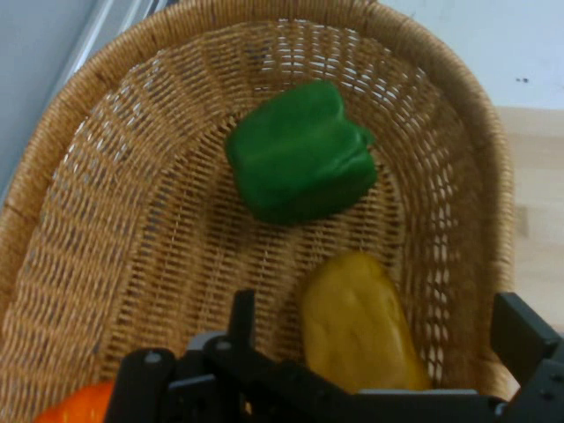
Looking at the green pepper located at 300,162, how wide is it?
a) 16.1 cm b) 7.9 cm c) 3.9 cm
b
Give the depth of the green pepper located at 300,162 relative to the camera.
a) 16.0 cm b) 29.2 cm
b
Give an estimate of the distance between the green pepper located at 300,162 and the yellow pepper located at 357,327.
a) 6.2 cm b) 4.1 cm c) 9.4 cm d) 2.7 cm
c
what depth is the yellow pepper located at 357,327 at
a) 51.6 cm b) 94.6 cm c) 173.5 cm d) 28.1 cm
d
